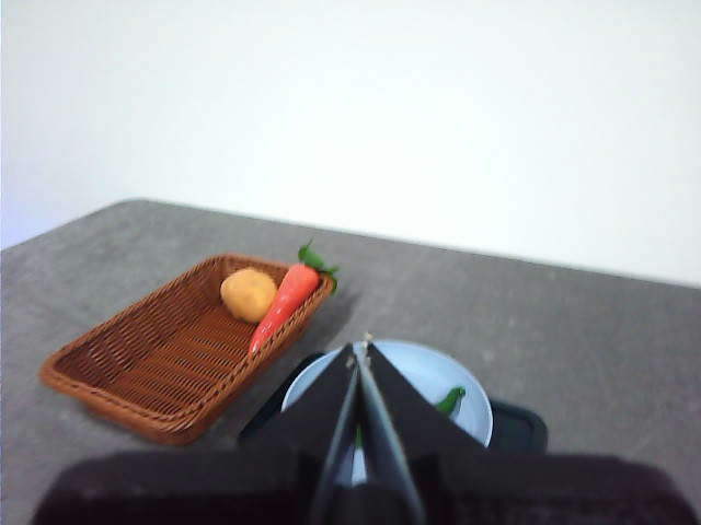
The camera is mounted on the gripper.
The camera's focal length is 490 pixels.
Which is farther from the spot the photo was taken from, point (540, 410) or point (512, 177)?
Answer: Point (512, 177), it's more distant.
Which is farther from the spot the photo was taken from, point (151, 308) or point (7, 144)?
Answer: Point (7, 144), it's more distant.
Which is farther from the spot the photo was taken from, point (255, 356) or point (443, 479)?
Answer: Point (255, 356), it's more distant.
